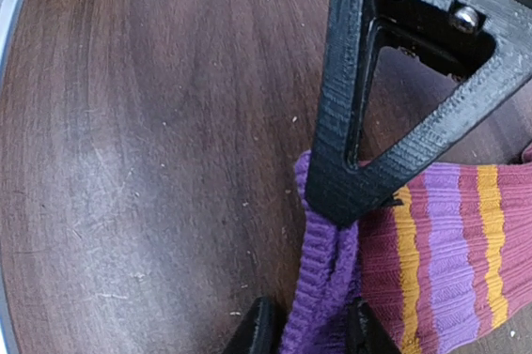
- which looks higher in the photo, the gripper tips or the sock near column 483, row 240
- The sock near column 483, row 240
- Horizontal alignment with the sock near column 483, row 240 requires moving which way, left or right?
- Right
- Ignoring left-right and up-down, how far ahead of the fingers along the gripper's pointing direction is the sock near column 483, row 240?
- 0.032 metres
